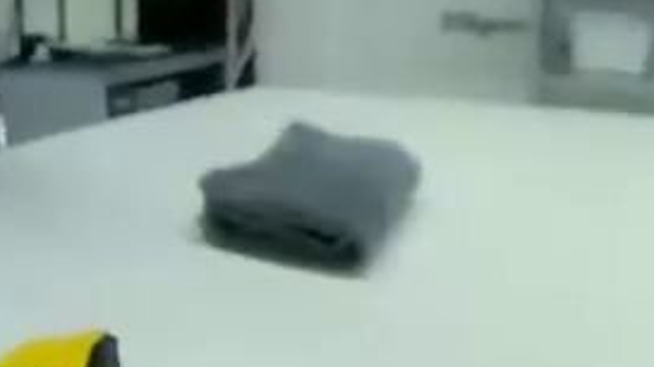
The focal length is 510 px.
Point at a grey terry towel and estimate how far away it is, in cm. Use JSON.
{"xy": [324, 195], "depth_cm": 41.2}
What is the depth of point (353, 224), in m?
0.382
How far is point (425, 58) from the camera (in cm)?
289.1
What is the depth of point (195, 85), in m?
2.695
